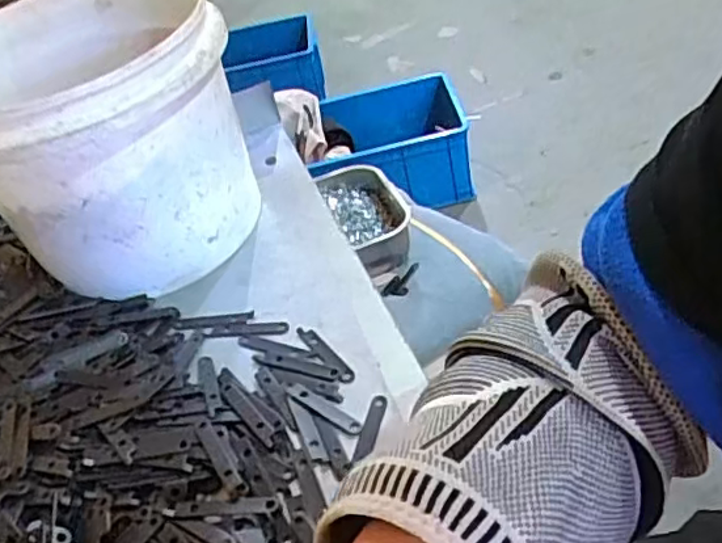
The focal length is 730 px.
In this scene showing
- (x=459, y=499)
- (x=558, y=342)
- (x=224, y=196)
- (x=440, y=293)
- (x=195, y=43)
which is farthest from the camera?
(x=440, y=293)

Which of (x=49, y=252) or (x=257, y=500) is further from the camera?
(x=49, y=252)

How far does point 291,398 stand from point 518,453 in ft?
0.549

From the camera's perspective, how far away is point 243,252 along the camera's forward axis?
0.514 m

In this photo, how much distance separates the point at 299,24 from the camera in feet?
7.580

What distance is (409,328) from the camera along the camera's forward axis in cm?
78.6

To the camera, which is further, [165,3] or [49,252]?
[165,3]

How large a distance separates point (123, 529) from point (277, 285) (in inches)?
7.18

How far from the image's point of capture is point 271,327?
1.475 feet

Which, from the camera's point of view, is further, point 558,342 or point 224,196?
point 224,196

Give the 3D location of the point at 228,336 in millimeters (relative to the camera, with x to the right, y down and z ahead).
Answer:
(-81, 40, 452)

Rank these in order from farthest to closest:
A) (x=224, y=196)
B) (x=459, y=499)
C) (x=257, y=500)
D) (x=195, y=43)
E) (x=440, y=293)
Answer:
(x=440, y=293) → (x=224, y=196) → (x=195, y=43) → (x=257, y=500) → (x=459, y=499)

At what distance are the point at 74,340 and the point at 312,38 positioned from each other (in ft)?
6.586

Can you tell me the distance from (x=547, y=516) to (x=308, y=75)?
218.2 centimetres

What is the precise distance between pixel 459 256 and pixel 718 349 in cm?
56.4

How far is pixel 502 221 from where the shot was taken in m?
1.772

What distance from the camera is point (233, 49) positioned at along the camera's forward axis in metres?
2.211

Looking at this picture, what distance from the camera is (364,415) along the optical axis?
384 millimetres

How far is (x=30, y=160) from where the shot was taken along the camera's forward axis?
405 mm

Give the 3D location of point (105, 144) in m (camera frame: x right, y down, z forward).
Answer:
(-0.142, -0.070, 0.410)

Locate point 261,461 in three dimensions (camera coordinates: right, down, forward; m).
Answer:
(-0.050, 0.095, 0.372)

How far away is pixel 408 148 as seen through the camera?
168.9cm

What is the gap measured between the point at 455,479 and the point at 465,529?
0.056ft
